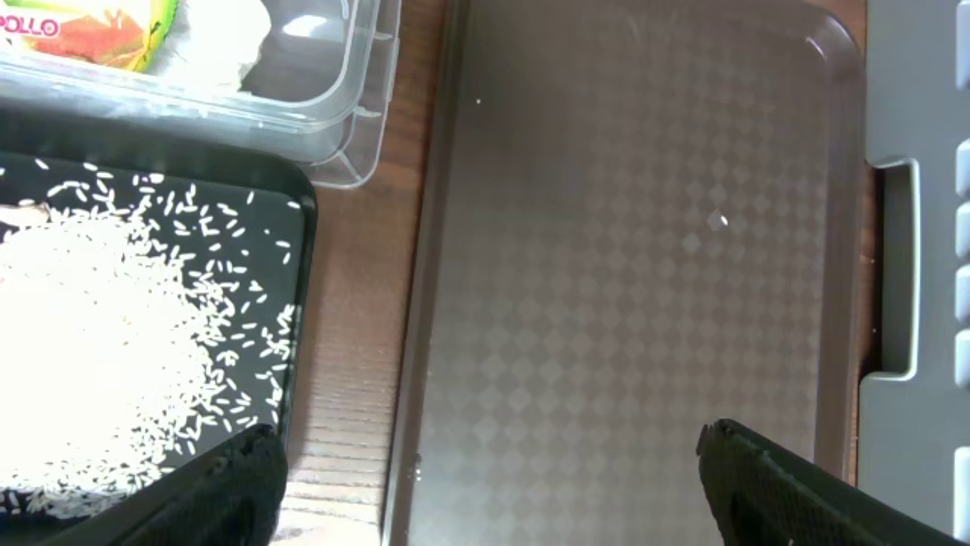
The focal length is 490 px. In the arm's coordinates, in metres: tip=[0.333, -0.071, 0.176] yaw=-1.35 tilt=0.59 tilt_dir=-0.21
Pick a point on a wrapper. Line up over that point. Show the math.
Wrapper: at (91, 31)
Spot straight below the gripper: (397, 359)
Error right in the image ~ -0.140 m
Error up in the image ~ 0.150 m
Image right, in the arm's axes = (cos(yaw), sin(yaw)) = (cos(-1.35), sin(-1.35)) = (0.219, -0.976)
Image up, in the arm's axes = (-sin(yaw), cos(yaw)) = (0.976, 0.219)
Move = error right * image right + error up * image up = -0.140 * (0.219, -0.976) + 0.150 * (0.976, 0.219) = (0.116, 0.169) m
Goal = tip + move = (0.333, -0.071) + (0.116, 0.169) = (0.449, 0.098) m
Length of the move = sqrt(0.116**2 + 0.169**2) = 0.205 m
Lined up before moving (within 0.02 m)? 0.205 >= 0.02, so no
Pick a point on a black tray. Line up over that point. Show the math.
Black tray: at (297, 228)
Spot straight below the gripper: (397, 359)
Error right in the image ~ -0.054 m
Error up in the image ~ 0.070 m
Image right, in the arm's axes = (cos(yaw), sin(yaw)) = (cos(-1.35), sin(-1.35)) = (0.219, -0.976)
Image up, in the arm's axes = (-sin(yaw), cos(yaw)) = (0.976, 0.219)
Move = error right * image right + error up * image up = -0.054 * (0.219, -0.976) + 0.070 * (0.976, 0.219) = (0.056, 0.068) m
Goal = tip + move = (0.333, -0.071) + (0.056, 0.068) = (0.389, -0.003) m
Length of the move = sqrt(0.056**2 + 0.068**2) = 0.088 m
Lined up before moving (within 0.02 m)? 0.088 >= 0.02, so no
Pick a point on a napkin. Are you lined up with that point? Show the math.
Napkin: at (220, 37)
Spot straight below the gripper: (397, 359)
Error right in the image ~ -0.089 m
Error up in the image ~ 0.156 m
Image right, in the arm's axes = (cos(yaw), sin(yaw)) = (cos(-1.35), sin(-1.35)) = (0.219, -0.976)
Image up, in the arm's axes = (-sin(yaw), cos(yaw)) = (0.976, 0.219)
Move = error right * image right + error up * image up = -0.089 * (0.219, -0.976) + 0.156 * (0.976, 0.219) = (0.133, 0.121) m
Goal = tip + move = (0.333, -0.071) + (0.133, 0.121) = (0.466, 0.050) m
Length of the move = sqrt(0.133**2 + 0.121**2) = 0.180 m
Lined up (within 0.02 m)? 0.180 >= 0.02, so no
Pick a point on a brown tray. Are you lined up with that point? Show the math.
Brown tray: at (637, 260)
Spot straight below the gripper: (397, 359)
Error right in the image ~ 0.148 m
Error up in the image ~ 0.059 m
Image right, in the arm's axes = (cos(yaw), sin(yaw)) = (cos(-1.35), sin(-1.35)) = (0.219, -0.976)
Image up, in the arm's axes = (-sin(yaw), cos(yaw)) = (0.976, 0.219)
Move = error right * image right + error up * image up = 0.148 * (0.219, -0.976) + 0.059 * (0.976, 0.219) = (0.090, -0.132) m
Goal = tip + move = (0.333, -0.071) + (0.090, -0.132) = (0.423, -0.203) m
Length of the move = sqrt(0.090**2 + (-0.132)**2) = 0.160 m
Lined up (within 0.02 m)? 0.160 >= 0.02, so no
